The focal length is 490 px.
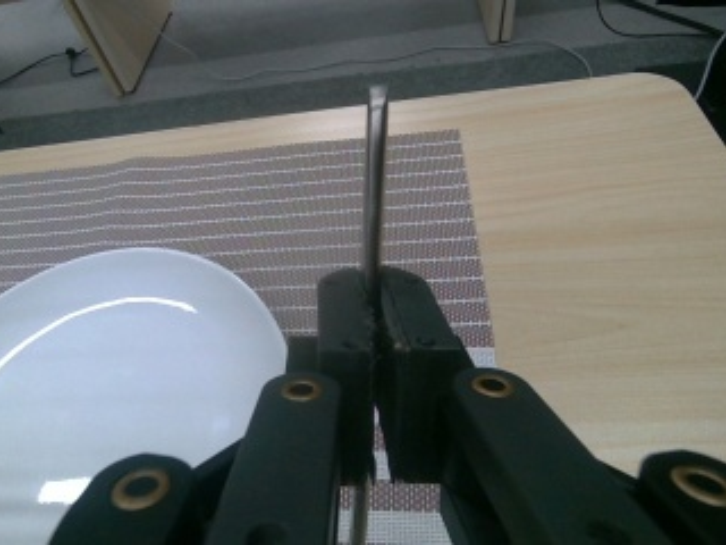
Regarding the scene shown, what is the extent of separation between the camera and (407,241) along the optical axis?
26.5cm

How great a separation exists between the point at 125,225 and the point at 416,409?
0.272 meters

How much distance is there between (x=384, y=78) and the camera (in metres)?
1.490

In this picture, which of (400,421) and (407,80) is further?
(407,80)

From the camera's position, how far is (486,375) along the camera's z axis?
0.074 metres

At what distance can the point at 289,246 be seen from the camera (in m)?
0.271

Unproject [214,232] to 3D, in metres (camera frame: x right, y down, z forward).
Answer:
(-0.088, -0.023, 0.283)

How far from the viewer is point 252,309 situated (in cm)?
22.7

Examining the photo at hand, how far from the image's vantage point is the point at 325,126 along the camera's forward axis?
33.1 cm

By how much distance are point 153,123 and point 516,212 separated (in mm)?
1464

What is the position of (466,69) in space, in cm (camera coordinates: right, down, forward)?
(29.8, -59.4, 146.9)

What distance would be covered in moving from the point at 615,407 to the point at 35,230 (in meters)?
0.339

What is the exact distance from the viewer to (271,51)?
5.428 ft

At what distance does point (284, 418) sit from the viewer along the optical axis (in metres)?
0.063

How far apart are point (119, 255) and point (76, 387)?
0.071 metres

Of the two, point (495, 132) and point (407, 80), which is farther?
point (407, 80)

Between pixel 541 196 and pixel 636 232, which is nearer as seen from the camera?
pixel 636 232

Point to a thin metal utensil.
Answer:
(370, 180)
